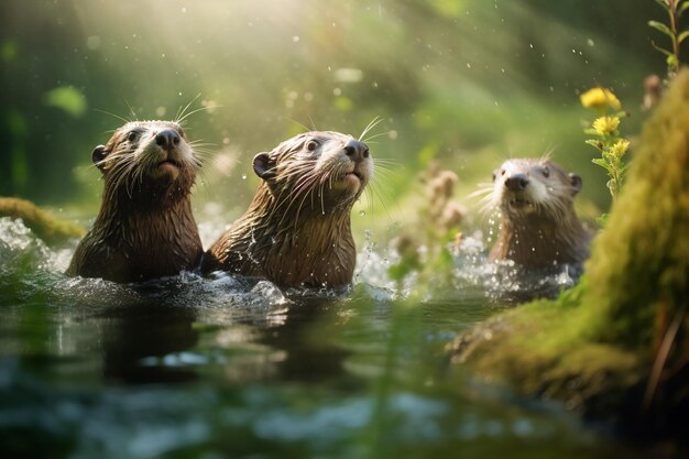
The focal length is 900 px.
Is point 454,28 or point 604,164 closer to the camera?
point 604,164

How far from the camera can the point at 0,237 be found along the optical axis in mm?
6105

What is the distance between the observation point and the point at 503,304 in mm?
4332

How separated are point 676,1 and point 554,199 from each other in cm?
218

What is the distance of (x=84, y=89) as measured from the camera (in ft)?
33.5

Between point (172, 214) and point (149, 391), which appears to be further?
point (172, 214)

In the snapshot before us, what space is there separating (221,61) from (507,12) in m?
3.40

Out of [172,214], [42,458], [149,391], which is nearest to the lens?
[42,458]

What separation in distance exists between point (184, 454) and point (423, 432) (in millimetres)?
563

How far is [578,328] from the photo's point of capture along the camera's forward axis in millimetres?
2459

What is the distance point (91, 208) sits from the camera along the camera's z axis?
948 cm

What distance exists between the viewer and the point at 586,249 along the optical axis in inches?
219

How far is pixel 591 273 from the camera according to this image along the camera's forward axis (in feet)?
8.37

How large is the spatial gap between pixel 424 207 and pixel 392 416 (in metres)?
0.53

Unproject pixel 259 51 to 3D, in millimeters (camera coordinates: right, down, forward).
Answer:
(-1020, -2132, 10727)

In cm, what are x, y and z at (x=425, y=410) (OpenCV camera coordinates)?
(21, 46, 230)

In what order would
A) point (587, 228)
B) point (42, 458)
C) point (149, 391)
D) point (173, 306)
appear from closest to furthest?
1. point (42, 458)
2. point (149, 391)
3. point (173, 306)
4. point (587, 228)

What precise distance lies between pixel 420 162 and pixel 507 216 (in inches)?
142

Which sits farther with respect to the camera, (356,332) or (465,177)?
(465,177)

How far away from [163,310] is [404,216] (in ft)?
17.3

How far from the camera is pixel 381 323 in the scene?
145 inches

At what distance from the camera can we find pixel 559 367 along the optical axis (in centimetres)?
237

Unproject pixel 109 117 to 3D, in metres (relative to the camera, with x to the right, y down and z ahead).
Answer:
(-2.72, -1.30, 10.40)
